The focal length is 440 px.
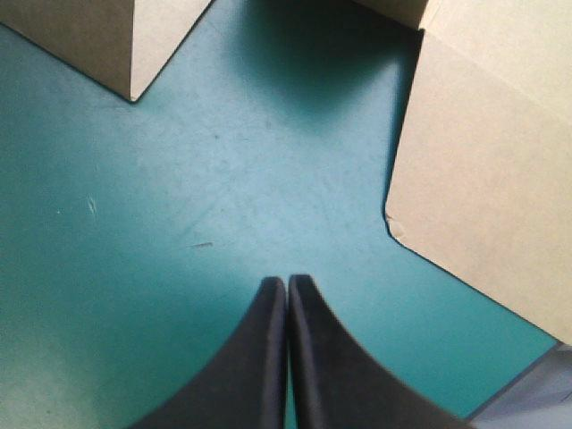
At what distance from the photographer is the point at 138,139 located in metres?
0.201

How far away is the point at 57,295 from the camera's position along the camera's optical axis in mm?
184

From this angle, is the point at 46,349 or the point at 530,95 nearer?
the point at 46,349

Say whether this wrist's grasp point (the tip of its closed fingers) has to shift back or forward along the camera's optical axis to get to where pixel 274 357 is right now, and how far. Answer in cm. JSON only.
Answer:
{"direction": "back", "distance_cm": 4.2}

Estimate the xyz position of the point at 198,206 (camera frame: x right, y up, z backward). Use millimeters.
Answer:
(-38, -7, -199)

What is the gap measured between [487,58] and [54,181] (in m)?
0.220

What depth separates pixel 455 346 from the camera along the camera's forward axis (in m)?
0.203

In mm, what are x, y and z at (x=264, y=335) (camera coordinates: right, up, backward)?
(-4, -28, -86)

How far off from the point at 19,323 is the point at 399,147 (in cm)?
18.4

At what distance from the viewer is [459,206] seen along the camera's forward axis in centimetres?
21.6

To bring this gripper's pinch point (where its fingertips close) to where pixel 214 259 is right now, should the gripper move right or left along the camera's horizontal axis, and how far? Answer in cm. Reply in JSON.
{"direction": "left", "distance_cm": 3.2}

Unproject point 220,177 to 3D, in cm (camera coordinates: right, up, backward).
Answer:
(-2.9, 0.7, -20.3)

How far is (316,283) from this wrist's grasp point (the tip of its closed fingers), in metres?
0.082

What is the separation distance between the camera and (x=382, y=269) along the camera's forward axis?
0.205m

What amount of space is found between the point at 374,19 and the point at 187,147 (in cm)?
11.8

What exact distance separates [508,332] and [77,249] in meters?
0.197

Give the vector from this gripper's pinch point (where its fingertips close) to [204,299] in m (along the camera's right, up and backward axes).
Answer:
(-0.035, -0.015, -0.072)

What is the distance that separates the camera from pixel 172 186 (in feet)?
0.652

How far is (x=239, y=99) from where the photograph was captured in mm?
211

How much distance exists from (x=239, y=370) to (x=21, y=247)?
0.150 m

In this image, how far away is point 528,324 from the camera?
0.210m

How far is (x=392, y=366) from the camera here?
0.648 feet

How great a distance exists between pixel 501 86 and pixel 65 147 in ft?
0.706
